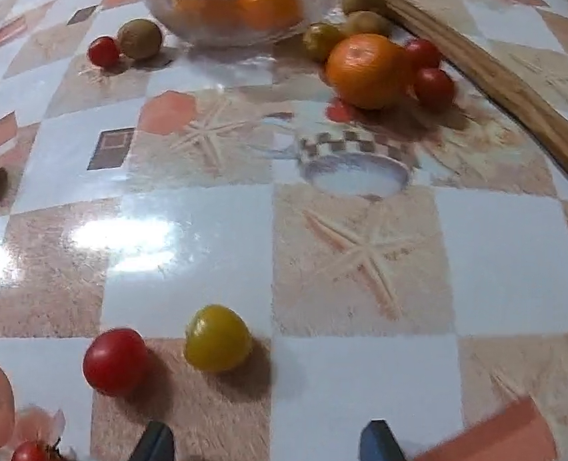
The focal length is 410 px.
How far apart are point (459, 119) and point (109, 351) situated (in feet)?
0.600

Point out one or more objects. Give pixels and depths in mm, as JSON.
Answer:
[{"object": "red tomato", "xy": [116, 361], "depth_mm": 118}, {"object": "yellow tomato", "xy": [217, 338], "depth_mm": 120}]

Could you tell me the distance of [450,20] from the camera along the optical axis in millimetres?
233

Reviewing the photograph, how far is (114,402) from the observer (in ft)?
0.420

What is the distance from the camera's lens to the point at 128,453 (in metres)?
0.118

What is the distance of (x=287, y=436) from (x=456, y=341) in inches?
2.68

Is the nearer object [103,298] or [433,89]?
[103,298]

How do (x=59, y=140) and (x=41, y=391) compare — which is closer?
(x=41, y=391)

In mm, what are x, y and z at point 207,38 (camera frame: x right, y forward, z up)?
(-40, 207, 108)

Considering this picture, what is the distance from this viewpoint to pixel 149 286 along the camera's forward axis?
0.490ft

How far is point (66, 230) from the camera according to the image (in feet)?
0.543

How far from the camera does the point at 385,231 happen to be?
156 mm

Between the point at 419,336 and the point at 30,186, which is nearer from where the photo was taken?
the point at 419,336

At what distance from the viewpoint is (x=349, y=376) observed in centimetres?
12.9

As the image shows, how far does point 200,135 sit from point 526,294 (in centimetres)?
15.5

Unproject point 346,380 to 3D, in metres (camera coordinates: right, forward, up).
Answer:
(0.021, 0.128, -0.049)

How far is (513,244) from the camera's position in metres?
0.151

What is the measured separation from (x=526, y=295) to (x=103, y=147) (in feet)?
0.656
